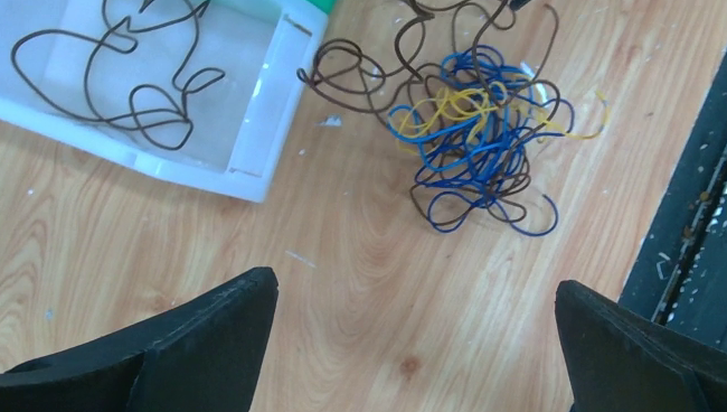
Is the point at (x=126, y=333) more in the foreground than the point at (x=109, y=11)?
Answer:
yes
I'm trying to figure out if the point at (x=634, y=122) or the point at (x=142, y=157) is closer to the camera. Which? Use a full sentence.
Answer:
Comparing how far the point at (x=634, y=122) and the point at (x=142, y=157) are from the camera, the nearer is the point at (x=142, y=157).
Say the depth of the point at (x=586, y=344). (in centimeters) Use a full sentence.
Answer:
The point at (x=586, y=344) has a depth from the camera of 11.5 cm.
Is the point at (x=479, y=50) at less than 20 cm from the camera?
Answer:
no
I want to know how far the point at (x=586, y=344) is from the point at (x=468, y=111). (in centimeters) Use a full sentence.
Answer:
The 3D distance between the point at (x=586, y=344) and the point at (x=468, y=111) comes to 22.4 cm.
